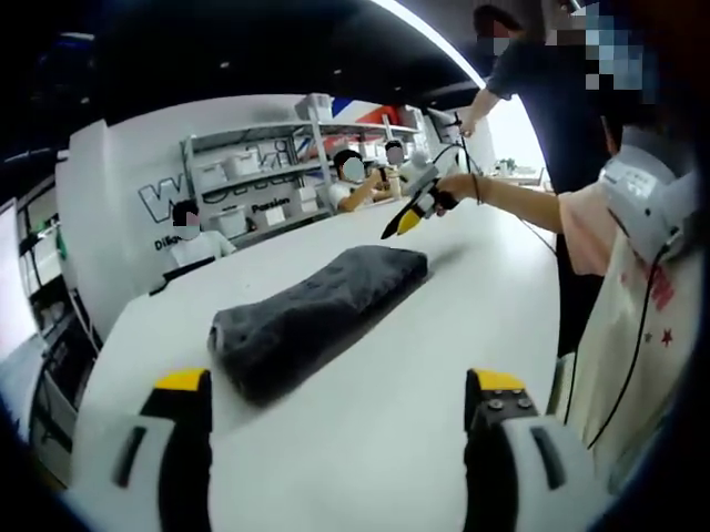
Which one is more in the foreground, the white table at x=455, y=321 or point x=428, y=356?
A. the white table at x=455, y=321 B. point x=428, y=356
B
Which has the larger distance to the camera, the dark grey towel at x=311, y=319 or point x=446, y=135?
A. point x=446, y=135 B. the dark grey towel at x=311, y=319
A
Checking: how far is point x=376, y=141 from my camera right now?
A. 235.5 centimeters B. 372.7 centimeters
B
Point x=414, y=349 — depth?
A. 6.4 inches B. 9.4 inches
B
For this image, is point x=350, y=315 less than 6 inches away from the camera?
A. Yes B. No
B
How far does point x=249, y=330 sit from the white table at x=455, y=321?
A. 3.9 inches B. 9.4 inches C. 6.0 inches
B
